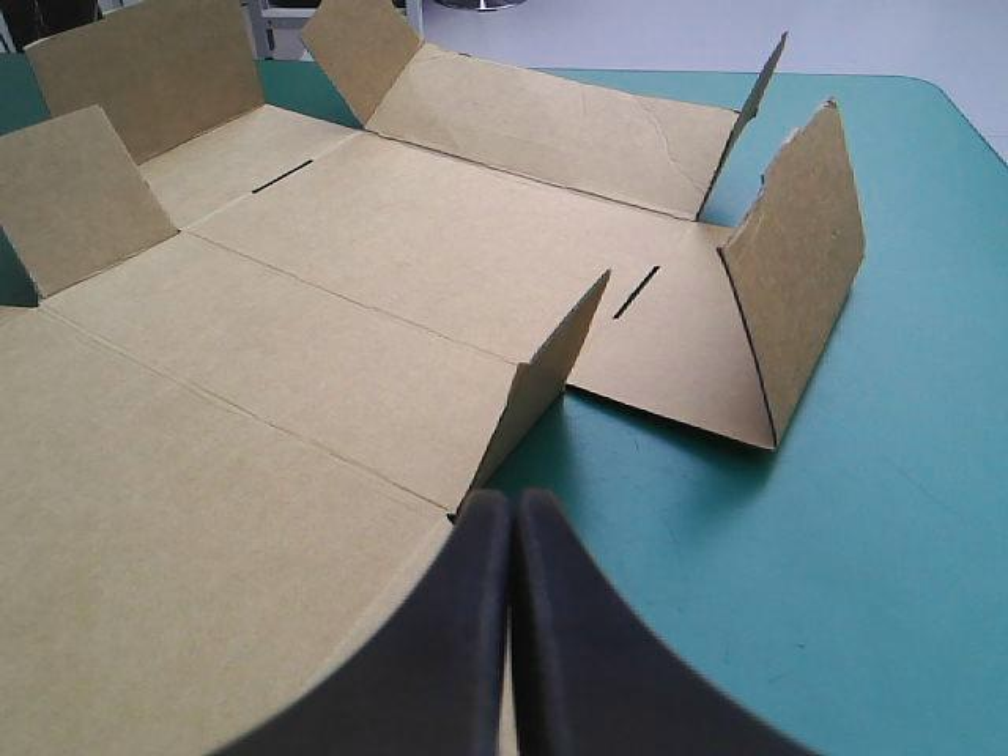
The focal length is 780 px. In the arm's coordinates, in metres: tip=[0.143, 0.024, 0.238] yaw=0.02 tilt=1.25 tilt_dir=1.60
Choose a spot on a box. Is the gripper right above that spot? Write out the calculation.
Box: pixel (347, 268)
Going straight down, the gripper lands: below the picture
Gap right in the picture ≈ -0.095 m
Gap up in the picture ≈ 0.309 m
Picture right, in the arm's axes = (cos(yaw), sin(yaw)) = (cos(0.02), sin(0.02)) = (1.000, 0.020)
Picture up, in the arm's axes = (-sin(yaw), cos(yaw)) = (-0.020, 1.000)
Move = gap right * picture right + gap up * picture up = -0.095 * (1.000, 0.020) + 0.309 * (-0.020, 1.000) = (-0.101, 0.307) m
New position = tip + move = (0.143, 0.024) + (-0.101, 0.307) = (0.042, 0.331) m
Length of the move = sqrt((-0.101)^2 + 0.307^2) = 0.323 m
Lined up (within 0.02 m)? 0.323 >= 0.02, so no
